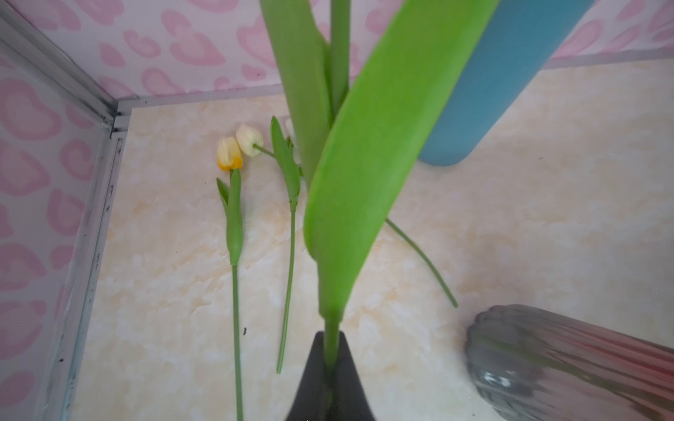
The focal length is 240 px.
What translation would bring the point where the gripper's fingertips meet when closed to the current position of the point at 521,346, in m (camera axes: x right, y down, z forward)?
(0.166, 0.058, 0.106)

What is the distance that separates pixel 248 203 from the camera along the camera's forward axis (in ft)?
1.056

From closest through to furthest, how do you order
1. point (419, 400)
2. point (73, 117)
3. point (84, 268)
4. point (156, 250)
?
point (419, 400) → point (156, 250) → point (84, 268) → point (73, 117)

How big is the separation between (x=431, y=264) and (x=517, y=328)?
97 mm

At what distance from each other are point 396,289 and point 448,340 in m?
0.075

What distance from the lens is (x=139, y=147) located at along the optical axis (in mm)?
353

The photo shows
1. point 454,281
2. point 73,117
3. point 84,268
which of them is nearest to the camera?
point 454,281

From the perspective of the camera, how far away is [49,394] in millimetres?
295

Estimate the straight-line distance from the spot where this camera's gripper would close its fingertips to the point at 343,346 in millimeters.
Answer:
15

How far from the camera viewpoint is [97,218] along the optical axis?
34.7 centimetres

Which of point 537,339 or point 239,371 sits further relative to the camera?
point 239,371

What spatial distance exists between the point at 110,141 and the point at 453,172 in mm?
536

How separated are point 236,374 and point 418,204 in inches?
11.38

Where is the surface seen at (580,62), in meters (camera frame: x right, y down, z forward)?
(0.414, -0.226, 0.386)

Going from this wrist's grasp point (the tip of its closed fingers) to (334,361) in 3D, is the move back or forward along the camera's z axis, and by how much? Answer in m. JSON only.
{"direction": "back", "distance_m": 0.019}

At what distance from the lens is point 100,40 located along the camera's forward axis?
313mm

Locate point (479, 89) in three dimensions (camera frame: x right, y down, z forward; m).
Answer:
(0.137, -0.102, 0.212)

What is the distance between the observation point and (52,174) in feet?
1.094

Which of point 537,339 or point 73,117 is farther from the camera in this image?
point 73,117

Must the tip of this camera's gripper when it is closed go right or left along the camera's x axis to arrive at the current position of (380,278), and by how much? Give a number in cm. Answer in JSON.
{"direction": "right", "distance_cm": 6.5}

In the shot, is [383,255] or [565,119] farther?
[565,119]

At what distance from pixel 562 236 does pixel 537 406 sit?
210 mm

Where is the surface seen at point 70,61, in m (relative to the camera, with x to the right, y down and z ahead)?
(-0.363, -0.197, 0.331)

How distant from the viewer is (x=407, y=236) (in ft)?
0.986

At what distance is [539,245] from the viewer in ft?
0.970

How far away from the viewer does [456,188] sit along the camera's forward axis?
1.050 ft
